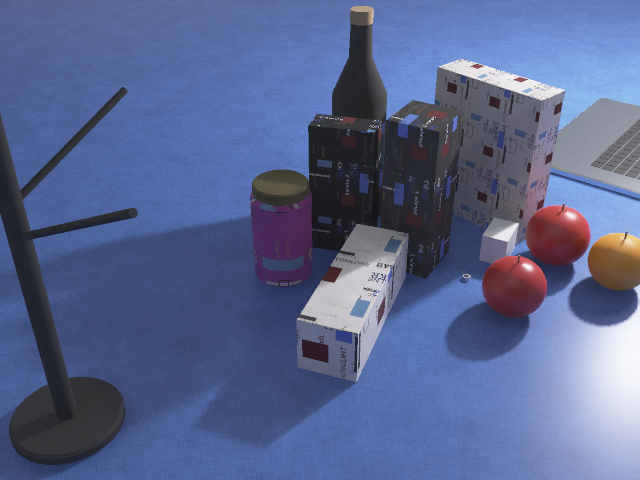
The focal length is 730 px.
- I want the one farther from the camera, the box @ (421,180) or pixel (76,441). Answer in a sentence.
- As for the box @ (421,180) and pixel (76,441), the farther away is the box @ (421,180).
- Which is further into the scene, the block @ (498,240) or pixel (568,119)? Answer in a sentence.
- Comparing the block @ (498,240) with pixel (568,119), the object at greater depth is pixel (568,119).
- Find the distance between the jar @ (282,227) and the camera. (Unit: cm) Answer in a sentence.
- Looking through the camera, the jar @ (282,227) is about 88.8cm away.
